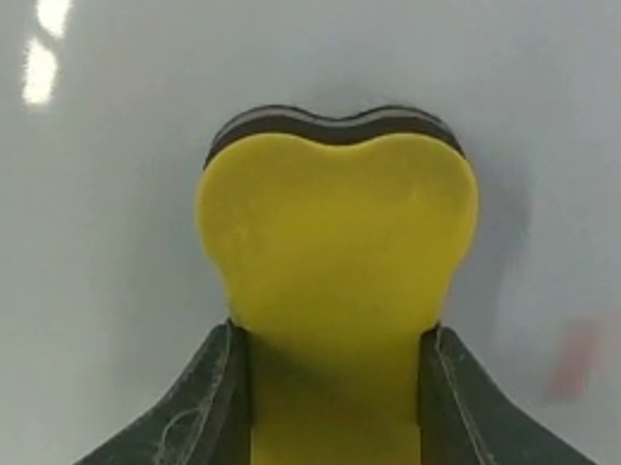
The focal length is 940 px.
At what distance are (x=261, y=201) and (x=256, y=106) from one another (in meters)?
0.029

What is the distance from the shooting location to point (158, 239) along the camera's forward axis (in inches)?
6.57

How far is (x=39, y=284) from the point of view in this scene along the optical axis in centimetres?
17.0

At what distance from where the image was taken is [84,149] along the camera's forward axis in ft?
0.524

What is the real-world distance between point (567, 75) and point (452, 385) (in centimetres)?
6.4

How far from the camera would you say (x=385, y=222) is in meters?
0.133

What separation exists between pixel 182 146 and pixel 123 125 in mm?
10

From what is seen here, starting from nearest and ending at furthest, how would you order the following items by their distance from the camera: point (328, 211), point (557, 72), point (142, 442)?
1. point (142, 442)
2. point (328, 211)
3. point (557, 72)

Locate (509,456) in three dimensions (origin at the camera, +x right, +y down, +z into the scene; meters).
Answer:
(0.020, 0.022, 0.092)

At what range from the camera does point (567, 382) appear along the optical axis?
0.586 ft

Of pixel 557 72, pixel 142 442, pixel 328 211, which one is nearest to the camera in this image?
pixel 142 442

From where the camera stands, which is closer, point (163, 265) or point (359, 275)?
point (359, 275)

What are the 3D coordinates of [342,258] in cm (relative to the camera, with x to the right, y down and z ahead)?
(0.5, 0.4, 13.5)

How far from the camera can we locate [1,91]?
0.508 feet

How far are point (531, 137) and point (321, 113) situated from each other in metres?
0.036

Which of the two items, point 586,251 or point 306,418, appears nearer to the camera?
point 306,418

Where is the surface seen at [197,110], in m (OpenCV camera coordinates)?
(-0.019, -0.020, 0.157)

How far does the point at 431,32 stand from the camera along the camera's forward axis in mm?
150

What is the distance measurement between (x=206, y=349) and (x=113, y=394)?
5.3 centimetres

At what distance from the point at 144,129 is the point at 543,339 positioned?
8.3cm

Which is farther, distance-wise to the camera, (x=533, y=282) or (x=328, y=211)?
(x=533, y=282)

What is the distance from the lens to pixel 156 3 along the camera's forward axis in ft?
0.489

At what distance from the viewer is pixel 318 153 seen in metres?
0.130
